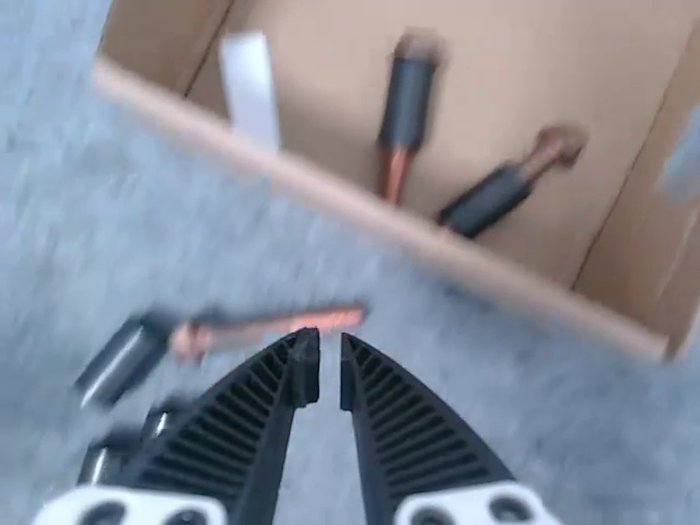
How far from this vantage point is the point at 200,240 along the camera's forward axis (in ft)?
0.661

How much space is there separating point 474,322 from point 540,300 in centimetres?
6.9

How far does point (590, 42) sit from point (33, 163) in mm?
237

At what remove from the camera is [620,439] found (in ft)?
0.714

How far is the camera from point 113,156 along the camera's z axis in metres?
0.198

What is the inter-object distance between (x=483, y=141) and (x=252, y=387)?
0.505ft

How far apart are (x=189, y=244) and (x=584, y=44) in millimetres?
189

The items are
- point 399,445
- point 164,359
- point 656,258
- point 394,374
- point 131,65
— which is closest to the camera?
point 399,445

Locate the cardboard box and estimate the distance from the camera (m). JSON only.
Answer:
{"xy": [525, 282], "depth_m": 0.145}

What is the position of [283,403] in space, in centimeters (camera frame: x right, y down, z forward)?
(-1.3, 3.2, 10.8)

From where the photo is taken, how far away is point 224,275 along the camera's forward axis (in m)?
0.202

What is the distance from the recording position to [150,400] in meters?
0.200

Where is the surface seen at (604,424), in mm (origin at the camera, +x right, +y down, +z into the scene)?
(112, 73, 217)

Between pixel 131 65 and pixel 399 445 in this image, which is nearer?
pixel 399 445

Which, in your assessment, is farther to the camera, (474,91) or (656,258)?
(474,91)

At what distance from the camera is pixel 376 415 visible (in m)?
0.100

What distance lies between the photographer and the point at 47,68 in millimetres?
196

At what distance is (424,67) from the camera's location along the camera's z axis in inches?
7.76
